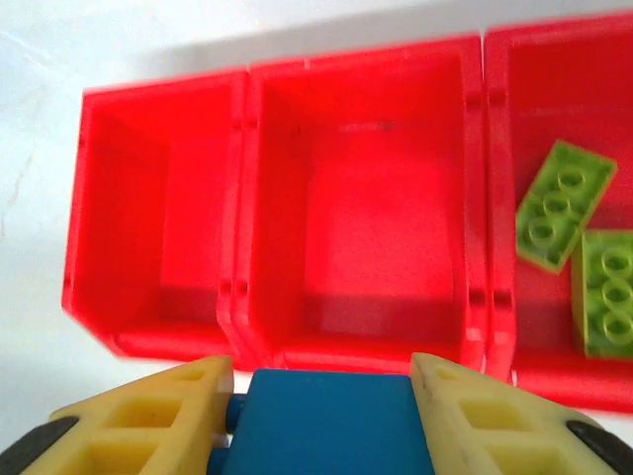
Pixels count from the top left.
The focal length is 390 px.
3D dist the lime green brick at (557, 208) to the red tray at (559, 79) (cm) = 6.7
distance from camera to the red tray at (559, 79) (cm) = 19.7
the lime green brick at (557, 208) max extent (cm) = 6.5
